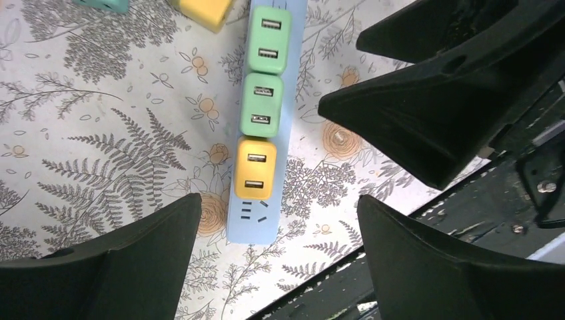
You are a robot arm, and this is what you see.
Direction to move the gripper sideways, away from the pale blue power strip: right.
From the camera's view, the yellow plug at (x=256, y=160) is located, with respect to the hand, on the left.
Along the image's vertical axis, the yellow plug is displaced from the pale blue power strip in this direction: up.
